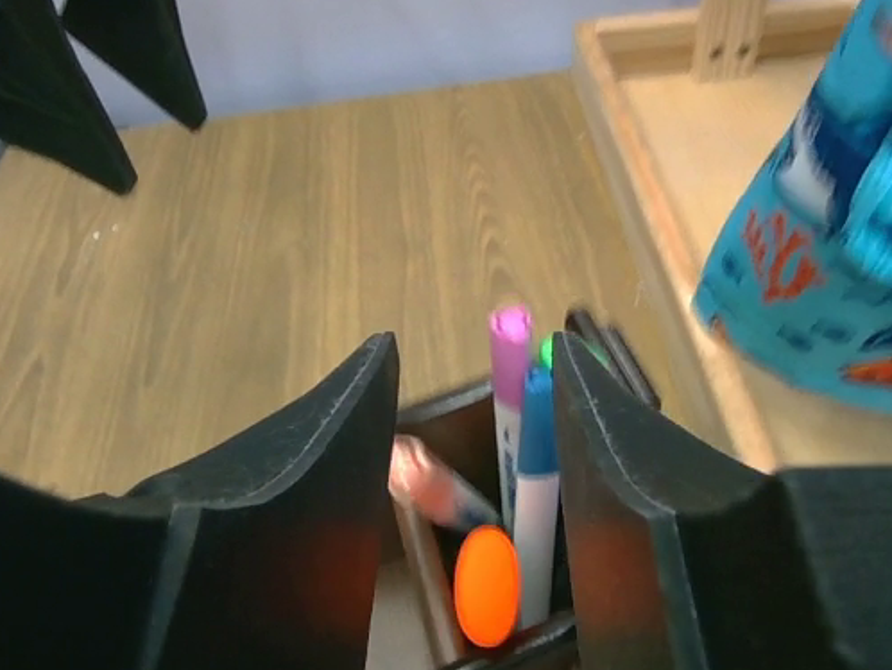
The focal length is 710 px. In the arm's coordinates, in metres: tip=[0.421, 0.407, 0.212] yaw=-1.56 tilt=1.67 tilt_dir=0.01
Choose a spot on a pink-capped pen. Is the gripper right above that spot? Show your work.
Pink-capped pen: pixel (513, 334)
Where the gripper would land: (496, 531)
Error right in the picture ≈ 0.008 m
Error up in the picture ≈ 0.033 m
Picture right, in the arm's axes = (cos(yaw), sin(yaw)) = (cos(-1.56), sin(-1.56)) = (0.011, -1.000)
Picture up, in the arm's axes = (-sin(yaw), cos(yaw)) = (1.000, 0.011)
Move = error right * picture right + error up * picture up = 0.008 * (0.011, -1.000) + 0.033 * (1.000, 0.011) = (0.033, -0.008) m
Target = tip + move = (0.421, 0.407) + (0.033, -0.008) = (0.454, 0.399) m
Length of the move = sqrt(0.033^2 + (-0.008)^2) = 0.034 m
Lined up (within 0.02 m)? 0.034 >= 0.02, so no
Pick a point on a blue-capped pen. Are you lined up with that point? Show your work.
Blue-capped pen: pixel (536, 423)
Where the gripper would land: (496, 531)
Error right in the picture ≈ 0.014 m
Error up in the picture ≈ 0.011 m
Picture right, in the arm's axes = (cos(yaw), sin(yaw)) = (cos(-1.56), sin(-1.56)) = (0.011, -1.000)
Picture up, in the arm's axes = (-sin(yaw), cos(yaw)) = (1.000, 0.011)
Move = error right * picture right + error up * picture up = 0.014 * (0.011, -1.000) + 0.011 * (1.000, 0.011) = (0.011, -0.014) m
Target = tip + move = (0.421, 0.407) + (0.011, -0.014) = (0.432, 0.393) m
Length of the move = sqrt(0.011^2 + (-0.014)^2) = 0.018 m
Lined up (within 0.02 m)? 0.018 < 0.02, so yes
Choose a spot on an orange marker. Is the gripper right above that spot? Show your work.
Orange marker: pixel (488, 584)
Where the gripper would land: (496, 531)
Error right in the picture ≈ 0.001 m
Error up in the picture ≈ -0.029 m
Picture right, in the arm's axes = (cos(yaw), sin(yaw)) = (cos(-1.56), sin(-1.56)) = (0.011, -1.000)
Picture up, in the arm's axes = (-sin(yaw), cos(yaw)) = (1.000, 0.011)
Move = error right * picture right + error up * picture up = 0.001 * (0.011, -1.000) + (-0.029) * (1.000, 0.011) = (-0.029, -0.001) m
Target = tip + move = (0.421, 0.407) + (-0.029, -0.001) = (0.392, 0.406) m
Length of the move = sqrt((-0.029)^2 + (-0.001)^2) = 0.029 m
Lined up (within 0.02 m)? 0.029 >= 0.02, so no
